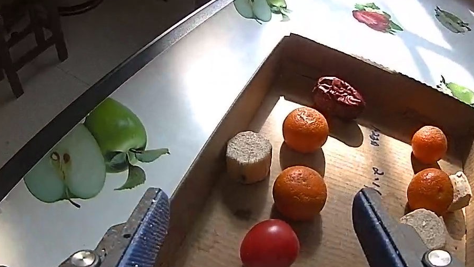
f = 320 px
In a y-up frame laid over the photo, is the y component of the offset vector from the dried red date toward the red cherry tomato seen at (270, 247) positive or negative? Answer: negative
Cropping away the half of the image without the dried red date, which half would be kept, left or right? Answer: right
